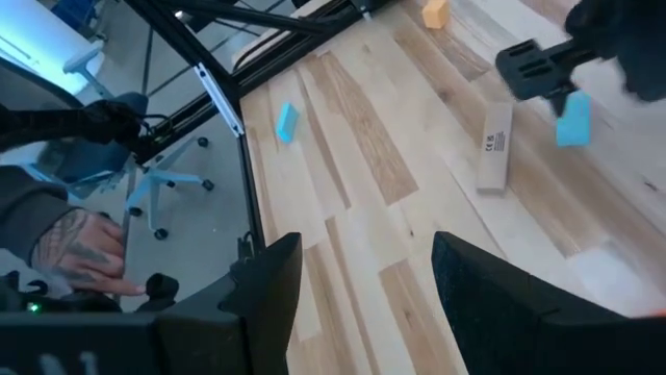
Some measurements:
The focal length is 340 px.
> What is the current distance between the fingertips and the cyan block located at (574, 123)?
(A) 110.7 centimetres
(B) 63.9 centimetres
(C) 21.3 centimetres
(D) 36.9 centimetres
D
